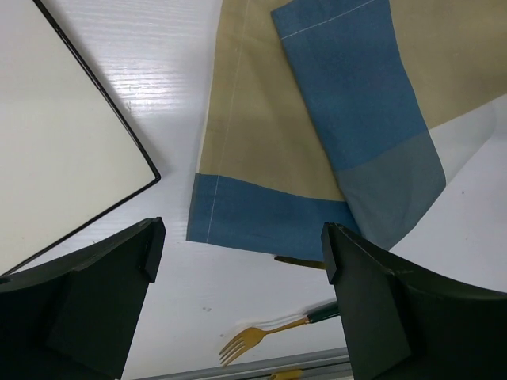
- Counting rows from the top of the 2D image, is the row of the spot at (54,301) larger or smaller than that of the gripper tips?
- The row number is larger for the spot at (54,301).
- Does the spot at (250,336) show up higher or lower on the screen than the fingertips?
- In the shot, the spot at (250,336) appears lower than the fingertips.
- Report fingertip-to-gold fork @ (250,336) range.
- 242 millimetres from the fingertips.
